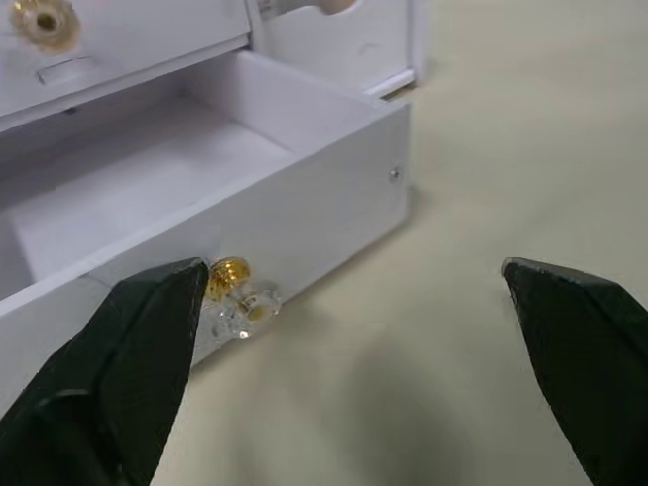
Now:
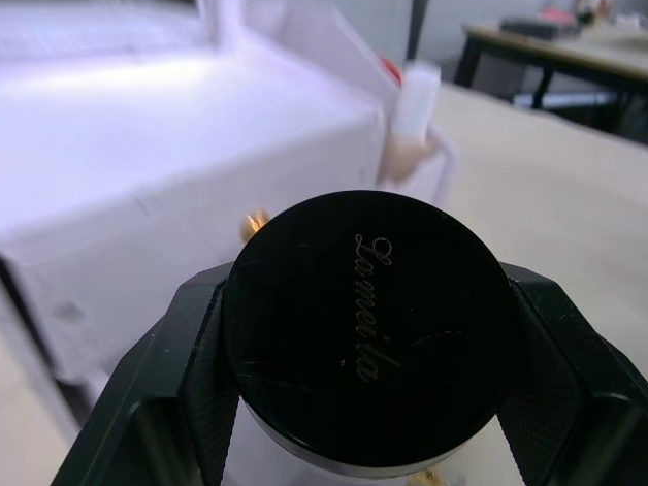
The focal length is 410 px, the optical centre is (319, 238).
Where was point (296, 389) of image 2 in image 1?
moved
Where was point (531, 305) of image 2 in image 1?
on the gripper
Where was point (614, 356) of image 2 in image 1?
on the gripper
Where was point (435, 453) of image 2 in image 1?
on the gripper
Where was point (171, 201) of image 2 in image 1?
out of view
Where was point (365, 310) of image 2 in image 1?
moved
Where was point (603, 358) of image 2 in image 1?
on the gripper
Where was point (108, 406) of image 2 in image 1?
on the gripper
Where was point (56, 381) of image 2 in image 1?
out of view
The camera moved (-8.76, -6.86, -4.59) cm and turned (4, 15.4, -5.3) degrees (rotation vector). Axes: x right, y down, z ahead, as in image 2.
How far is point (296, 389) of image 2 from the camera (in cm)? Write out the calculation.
In image 1: it moved, so can't triangulate
Estimated depth ≈ 6.4 cm
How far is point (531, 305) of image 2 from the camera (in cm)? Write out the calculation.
In image 1: it moves with the camera, so can't triangulate
Estimated depth ≈ 7.0 cm
